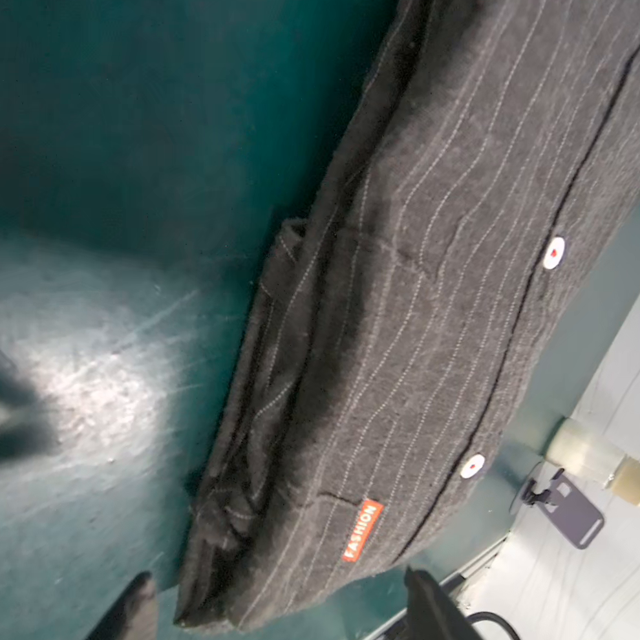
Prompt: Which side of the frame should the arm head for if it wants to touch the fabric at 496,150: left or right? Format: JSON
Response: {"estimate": "right"}

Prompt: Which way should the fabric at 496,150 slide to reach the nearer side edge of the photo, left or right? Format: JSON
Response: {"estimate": "right"}

